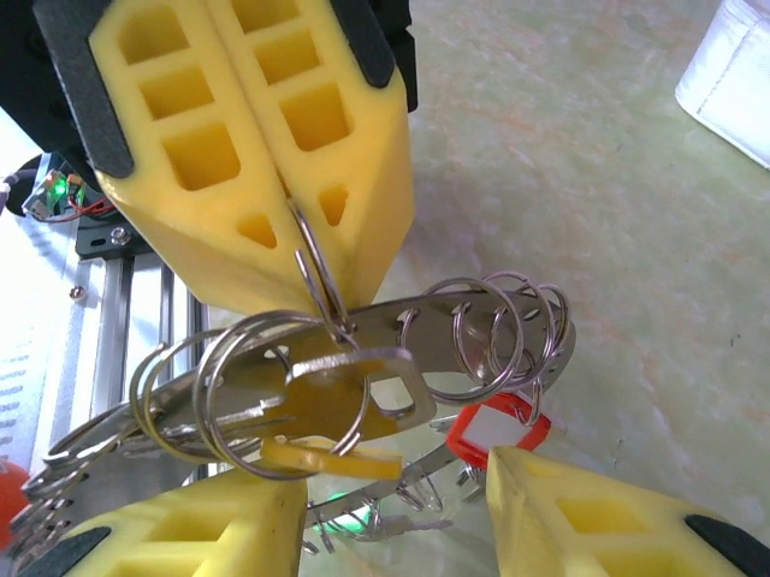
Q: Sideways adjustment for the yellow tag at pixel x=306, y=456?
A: left: 1.4 centimetres
